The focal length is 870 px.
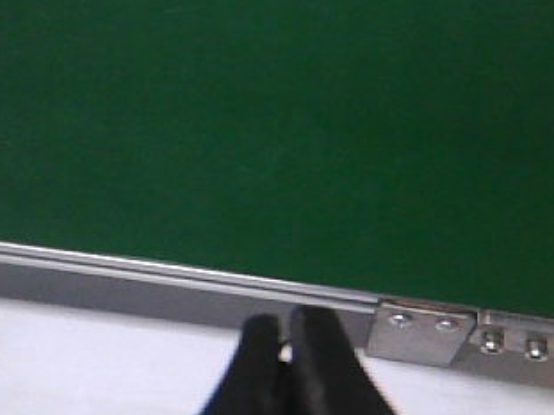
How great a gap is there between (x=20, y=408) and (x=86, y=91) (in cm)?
12.7

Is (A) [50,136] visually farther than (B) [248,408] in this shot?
Yes

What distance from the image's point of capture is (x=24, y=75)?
331 millimetres

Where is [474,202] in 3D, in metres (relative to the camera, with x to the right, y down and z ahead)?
(0.070, -0.002, 0.309)

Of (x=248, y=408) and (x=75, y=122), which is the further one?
(x=75, y=122)

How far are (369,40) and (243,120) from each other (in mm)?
60

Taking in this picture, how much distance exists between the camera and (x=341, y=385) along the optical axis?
9.3 cm

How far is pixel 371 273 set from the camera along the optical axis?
0.30 m

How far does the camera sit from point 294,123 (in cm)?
32.2

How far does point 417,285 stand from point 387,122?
6.3 centimetres

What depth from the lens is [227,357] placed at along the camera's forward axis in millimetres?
360

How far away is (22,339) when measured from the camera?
0.36 m

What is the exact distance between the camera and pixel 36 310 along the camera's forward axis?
36.8 cm

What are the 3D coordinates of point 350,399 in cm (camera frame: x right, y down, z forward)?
(0.7, 1.9, 9.0)

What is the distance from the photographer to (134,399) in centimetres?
35.4

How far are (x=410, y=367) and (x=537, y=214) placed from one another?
8.7cm

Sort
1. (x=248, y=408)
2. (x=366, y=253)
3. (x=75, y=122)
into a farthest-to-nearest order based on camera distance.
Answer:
(x=75, y=122) > (x=366, y=253) > (x=248, y=408)

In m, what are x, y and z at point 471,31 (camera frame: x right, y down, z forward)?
(0.076, -0.069, 0.337)

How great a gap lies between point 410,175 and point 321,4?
80mm

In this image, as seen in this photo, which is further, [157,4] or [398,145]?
[157,4]

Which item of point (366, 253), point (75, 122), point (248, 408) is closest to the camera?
point (248, 408)

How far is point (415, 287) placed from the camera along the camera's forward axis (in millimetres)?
298

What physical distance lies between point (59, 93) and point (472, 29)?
16.0 cm
